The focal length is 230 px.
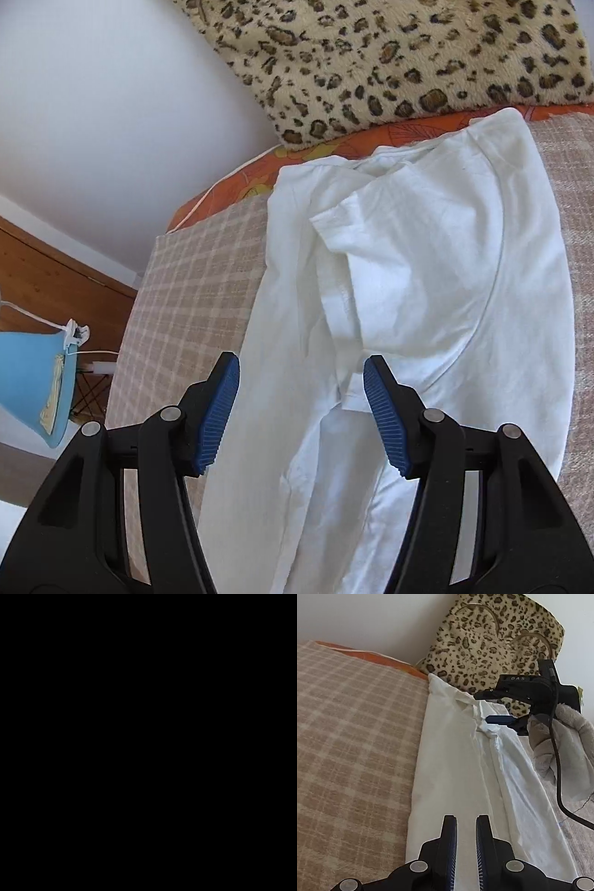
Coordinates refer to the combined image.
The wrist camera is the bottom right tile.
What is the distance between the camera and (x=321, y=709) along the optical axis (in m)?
0.31

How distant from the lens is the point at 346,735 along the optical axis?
28.5cm

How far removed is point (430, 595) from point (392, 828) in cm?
65.7

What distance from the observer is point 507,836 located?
0.821ft

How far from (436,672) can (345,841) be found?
538mm

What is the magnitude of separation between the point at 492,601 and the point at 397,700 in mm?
421

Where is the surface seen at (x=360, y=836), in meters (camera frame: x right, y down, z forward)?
(-0.078, 0.082, 0.182)

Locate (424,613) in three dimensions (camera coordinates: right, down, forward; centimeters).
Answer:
(-7.0, -39.6, 61.9)

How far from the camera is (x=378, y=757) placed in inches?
11.03

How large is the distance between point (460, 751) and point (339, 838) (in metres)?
0.23

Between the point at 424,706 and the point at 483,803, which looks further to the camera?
the point at 424,706

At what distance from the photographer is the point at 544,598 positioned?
58.5 cm

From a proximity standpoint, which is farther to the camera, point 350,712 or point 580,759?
point 350,712

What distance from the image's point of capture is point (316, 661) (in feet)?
1.44

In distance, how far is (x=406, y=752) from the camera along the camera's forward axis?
1.019 ft

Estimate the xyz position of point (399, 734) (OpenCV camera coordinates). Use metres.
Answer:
(-0.069, -0.012, 0.339)

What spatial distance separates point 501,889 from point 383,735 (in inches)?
11.30

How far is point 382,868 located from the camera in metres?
0.17

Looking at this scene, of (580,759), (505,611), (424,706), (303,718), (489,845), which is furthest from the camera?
(505,611)

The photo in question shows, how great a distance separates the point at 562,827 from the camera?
311 millimetres

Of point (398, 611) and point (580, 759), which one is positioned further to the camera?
point (398, 611)

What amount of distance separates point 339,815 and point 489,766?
0.24 meters

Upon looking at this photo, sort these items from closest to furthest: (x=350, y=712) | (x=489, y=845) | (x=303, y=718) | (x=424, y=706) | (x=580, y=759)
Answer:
(x=489, y=845) → (x=580, y=759) → (x=303, y=718) → (x=350, y=712) → (x=424, y=706)
